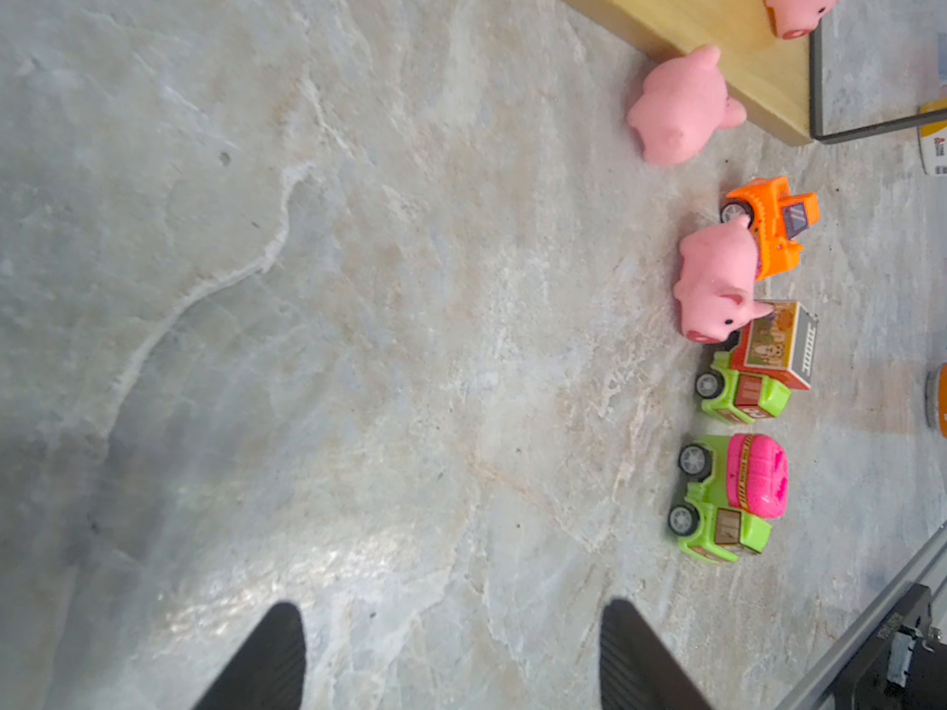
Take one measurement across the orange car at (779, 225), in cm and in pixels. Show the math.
Physical span ≈ 4.0 cm
Edge pixels: (752, 181), (800, 257)
Span in the image = sqrt((800 - 752)^2 + (257 - 181)^2) = 90 px
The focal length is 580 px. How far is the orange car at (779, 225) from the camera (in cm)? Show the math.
Depth = focal length * physical span / span in the image = 580 * 4.0 / 90 = 25.8 cm
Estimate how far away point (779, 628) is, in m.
0.31
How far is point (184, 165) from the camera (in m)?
0.12
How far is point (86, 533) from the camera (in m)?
0.11
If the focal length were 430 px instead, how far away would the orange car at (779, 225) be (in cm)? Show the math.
Depth = focal length * physical span / span in the image = 430 * 4.0 / 90 = 19.1 cm
